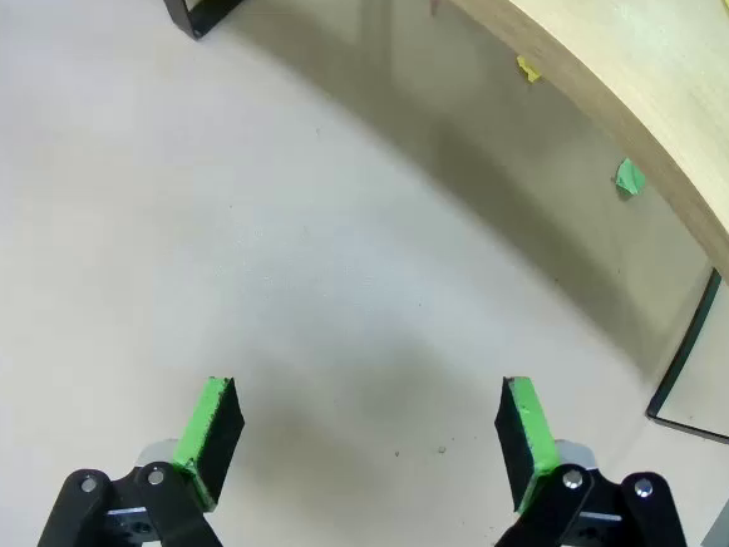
Query: i need the depth for the point at (712, 225)
Answer in cm. Roughly is fine.
Result: It's 10 centimeters away.
Query: how far away is the point at (117, 80) from the camera in this shot
Answer in cm. Roughly is fine.
Result: Around 23 centimeters.
Query: What is the distance between the point at (553, 183) and the point at (335, 315), measured point to point in cm? Roughly is fine.
Result: Somewhere around 16 centimeters.
Query: How far does the camera sit from the point at (552, 198) in cm? Roughly is fine.
Result: That's 27 centimeters.
Query: Is the point at (221, 1) more than 50 centimeters from where the picture was taken?
Result: no
Query: At what distance from the camera does the point at (335, 315) appear in cm? Roughly is fine.
Result: Somewhere near 24 centimeters.
Query: Less than 20 centimeters from the camera: is that where the point at (553, 183) is?
Result: no
Query: What's the depth of the point at (254, 494) in this frame in cm? Roughly is fine.
Result: Depth: 23 centimeters.
